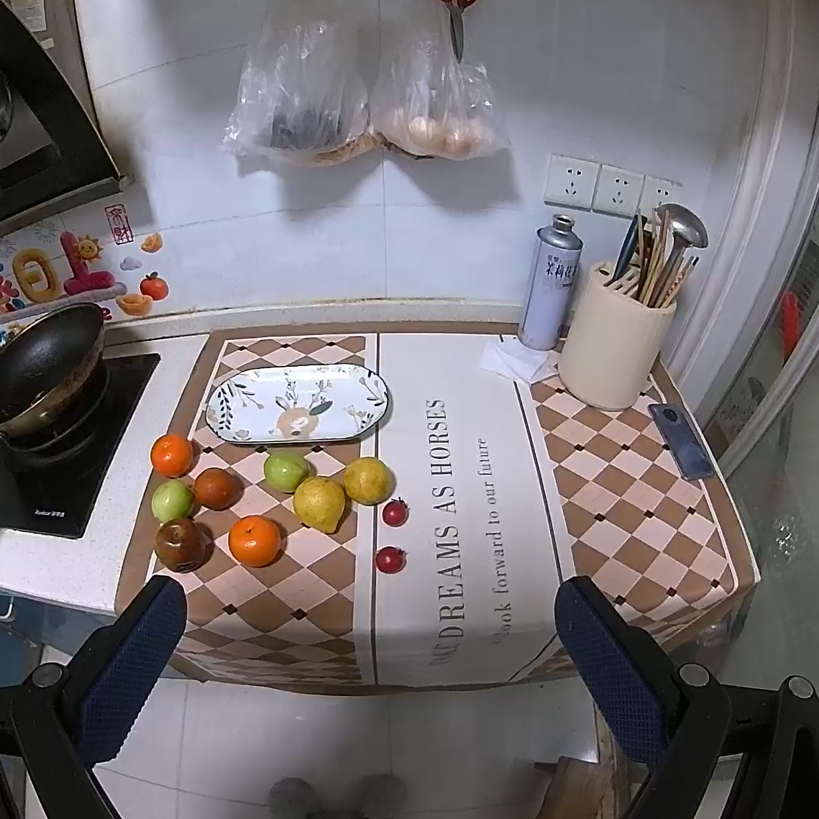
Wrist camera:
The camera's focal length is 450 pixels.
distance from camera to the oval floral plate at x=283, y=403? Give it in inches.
26.6 in
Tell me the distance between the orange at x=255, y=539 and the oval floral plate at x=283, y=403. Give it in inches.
10.0 in
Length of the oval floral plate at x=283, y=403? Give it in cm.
27.8 cm
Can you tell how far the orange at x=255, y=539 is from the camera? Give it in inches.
19.3 in
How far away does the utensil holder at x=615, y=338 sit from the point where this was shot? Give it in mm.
556 mm
